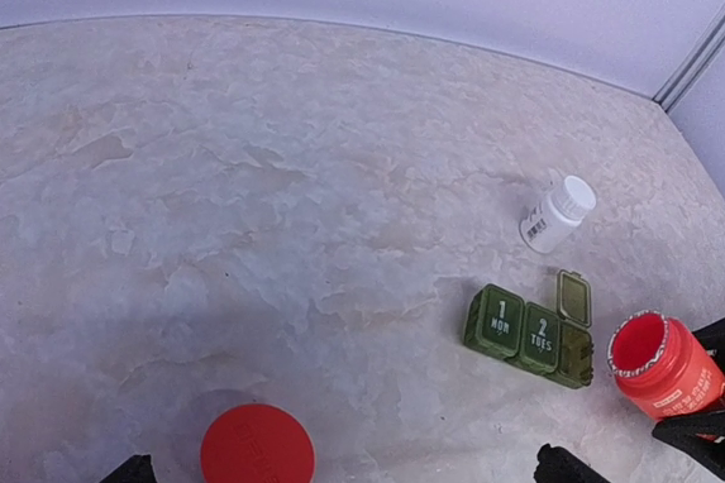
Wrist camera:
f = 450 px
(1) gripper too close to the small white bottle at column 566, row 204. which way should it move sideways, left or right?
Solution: left
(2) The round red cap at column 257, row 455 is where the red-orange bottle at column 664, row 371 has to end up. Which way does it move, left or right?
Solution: left
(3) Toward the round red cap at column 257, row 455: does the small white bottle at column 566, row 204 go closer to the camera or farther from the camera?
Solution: closer
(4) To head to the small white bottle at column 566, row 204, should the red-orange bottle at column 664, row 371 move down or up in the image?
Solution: up
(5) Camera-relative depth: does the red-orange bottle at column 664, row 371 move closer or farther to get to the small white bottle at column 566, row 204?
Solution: farther
